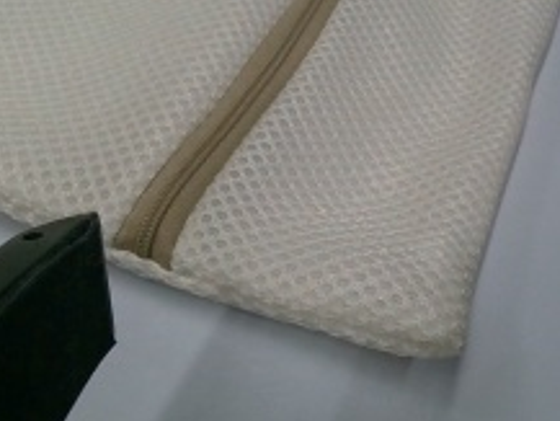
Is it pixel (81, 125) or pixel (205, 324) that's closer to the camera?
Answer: pixel (205, 324)
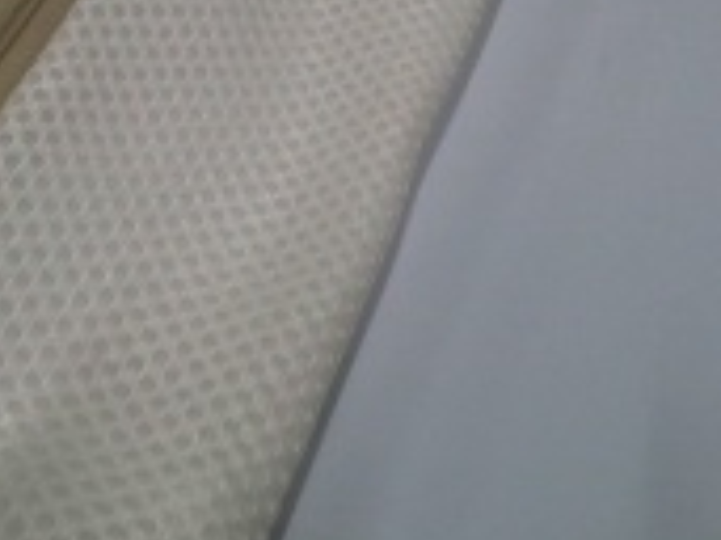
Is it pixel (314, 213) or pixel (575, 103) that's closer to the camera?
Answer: pixel (314, 213)
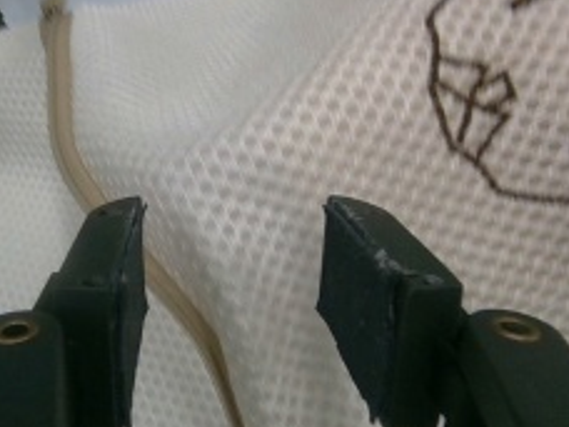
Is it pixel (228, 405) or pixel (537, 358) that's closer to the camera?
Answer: pixel (537, 358)
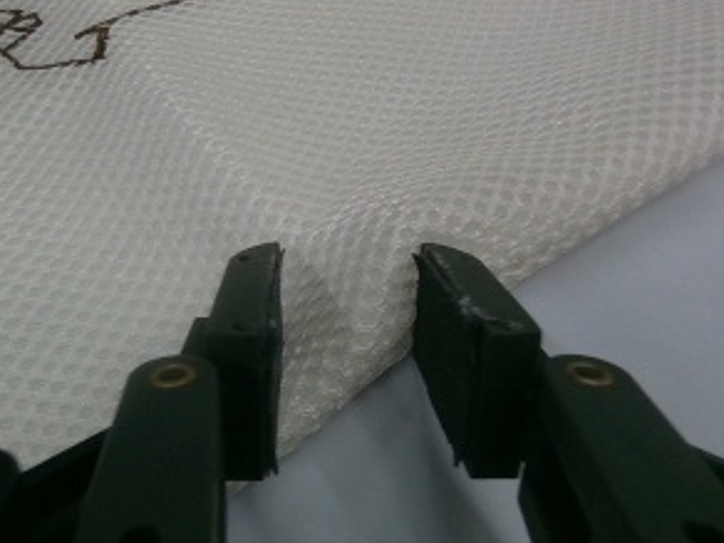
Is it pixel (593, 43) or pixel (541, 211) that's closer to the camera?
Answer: pixel (541, 211)
